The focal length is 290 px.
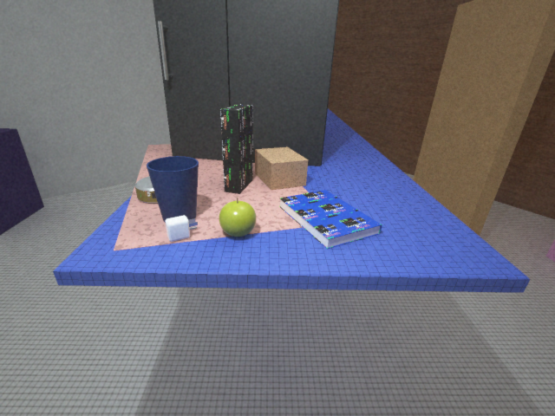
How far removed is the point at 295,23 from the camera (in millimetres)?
721

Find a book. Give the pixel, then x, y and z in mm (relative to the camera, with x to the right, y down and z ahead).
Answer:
(329, 218), at (97, 20, 543)

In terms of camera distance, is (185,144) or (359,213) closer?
(359,213)

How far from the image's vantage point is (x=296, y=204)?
0.59 meters

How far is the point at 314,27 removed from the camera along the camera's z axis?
0.72 m

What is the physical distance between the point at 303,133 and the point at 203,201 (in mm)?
366

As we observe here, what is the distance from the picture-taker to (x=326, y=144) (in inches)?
44.18

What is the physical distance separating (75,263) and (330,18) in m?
0.74

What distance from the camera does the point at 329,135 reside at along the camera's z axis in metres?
1.26

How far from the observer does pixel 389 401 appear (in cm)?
110.4

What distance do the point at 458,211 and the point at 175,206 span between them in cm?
191.8

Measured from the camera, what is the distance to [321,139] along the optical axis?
84.1 centimetres

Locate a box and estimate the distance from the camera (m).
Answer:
(237, 146), 0.626 m

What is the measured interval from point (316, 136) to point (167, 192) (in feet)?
1.59

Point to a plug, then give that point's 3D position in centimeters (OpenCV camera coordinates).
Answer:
(179, 228), at (-16.0, 3.3, 48.3)

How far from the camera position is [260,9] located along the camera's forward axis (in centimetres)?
71.2

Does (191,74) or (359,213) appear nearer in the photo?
(359,213)

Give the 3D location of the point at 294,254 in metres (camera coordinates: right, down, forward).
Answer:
(0.027, 0.075, 0.474)

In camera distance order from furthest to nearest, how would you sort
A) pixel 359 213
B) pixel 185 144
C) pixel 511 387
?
1. pixel 511 387
2. pixel 185 144
3. pixel 359 213

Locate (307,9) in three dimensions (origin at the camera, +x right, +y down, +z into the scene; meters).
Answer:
(0.072, -0.475, 0.707)
